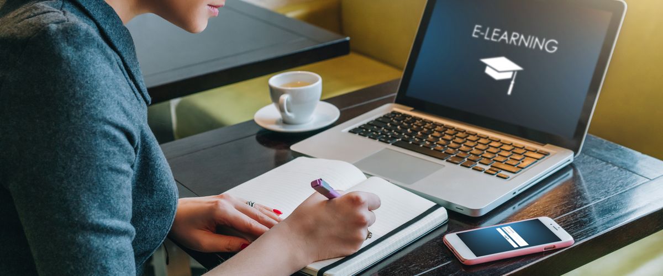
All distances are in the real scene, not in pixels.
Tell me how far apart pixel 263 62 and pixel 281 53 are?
0.06 metres

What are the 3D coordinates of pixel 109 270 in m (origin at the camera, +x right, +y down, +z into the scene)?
(-0.20, 0.12, 0.57)

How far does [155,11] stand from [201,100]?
143cm

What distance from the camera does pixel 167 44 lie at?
1590mm

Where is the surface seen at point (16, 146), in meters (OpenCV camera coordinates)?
(-0.27, 0.01, 0.54)

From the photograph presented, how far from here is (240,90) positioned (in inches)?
84.7

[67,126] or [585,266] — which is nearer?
[67,126]

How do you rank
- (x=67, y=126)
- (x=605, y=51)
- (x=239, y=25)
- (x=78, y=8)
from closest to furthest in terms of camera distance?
(x=67, y=126) → (x=78, y=8) → (x=605, y=51) → (x=239, y=25)

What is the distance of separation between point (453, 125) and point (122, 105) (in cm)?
64

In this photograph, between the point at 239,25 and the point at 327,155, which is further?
the point at 239,25

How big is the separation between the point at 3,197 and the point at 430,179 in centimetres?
55

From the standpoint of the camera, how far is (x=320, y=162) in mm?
954

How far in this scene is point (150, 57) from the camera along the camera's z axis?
149cm

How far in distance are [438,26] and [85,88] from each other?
76cm

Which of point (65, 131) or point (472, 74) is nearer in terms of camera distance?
point (65, 131)

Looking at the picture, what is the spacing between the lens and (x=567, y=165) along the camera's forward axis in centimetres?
97

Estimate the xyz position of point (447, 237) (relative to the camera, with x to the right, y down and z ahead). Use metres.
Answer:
(0.14, 0.12, 0.77)

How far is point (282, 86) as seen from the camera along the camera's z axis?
3.87ft

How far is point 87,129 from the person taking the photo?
0.54 meters

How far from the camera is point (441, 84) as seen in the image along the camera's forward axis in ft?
3.74

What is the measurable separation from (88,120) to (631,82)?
1240 mm

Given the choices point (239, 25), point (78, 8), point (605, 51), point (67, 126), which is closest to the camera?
point (67, 126)

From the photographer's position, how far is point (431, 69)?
3.80 ft
